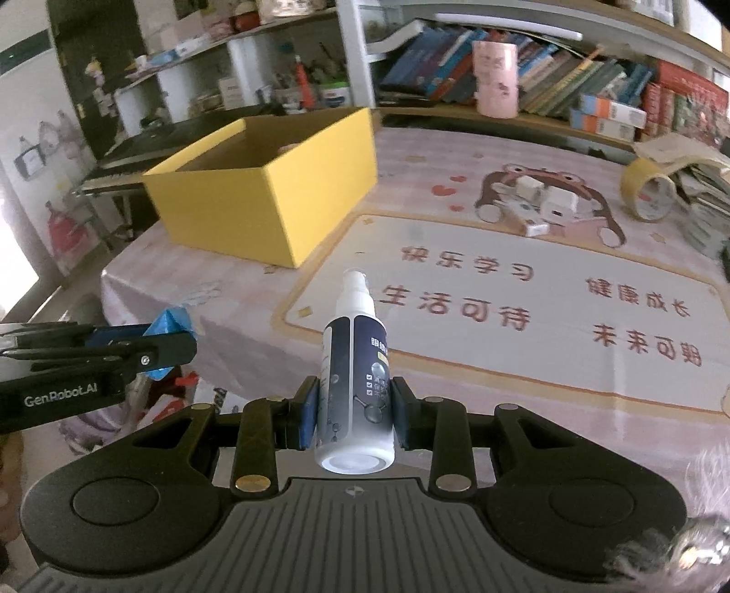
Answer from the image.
Input: Give the 3D distance separating the surface at x=111, y=264 and the surface at x=286, y=49.
Output: 899 mm.
Input: Find the mat. Give the pixel, then the depth in mm.
Output: x=548, y=310, 268 mm
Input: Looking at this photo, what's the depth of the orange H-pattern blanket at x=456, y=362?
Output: No orange H-pattern blanket in view.
Input: Give the pixel coordinates of the spray bottle.
Output: x=356, y=383
Input: need distance the surface at x=81, y=408 to the yellow box at x=269, y=201
Output: 242 mm.
